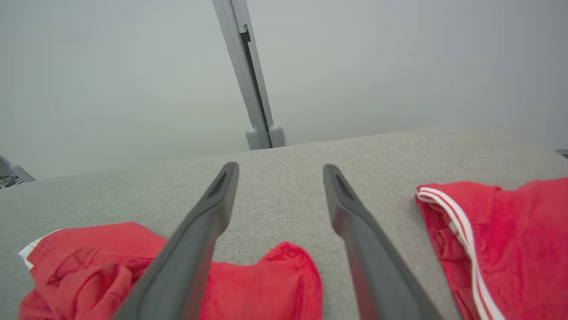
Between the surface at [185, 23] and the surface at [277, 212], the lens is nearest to the surface at [277, 212].
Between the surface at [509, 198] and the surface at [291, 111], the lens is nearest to the surface at [509, 198].
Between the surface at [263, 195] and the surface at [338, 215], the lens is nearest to the surface at [338, 215].
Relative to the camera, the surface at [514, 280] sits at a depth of 14 cm.
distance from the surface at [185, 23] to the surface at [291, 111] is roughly 31 cm
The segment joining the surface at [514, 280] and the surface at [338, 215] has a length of 17 cm.
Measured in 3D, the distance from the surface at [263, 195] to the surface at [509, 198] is 23 cm.
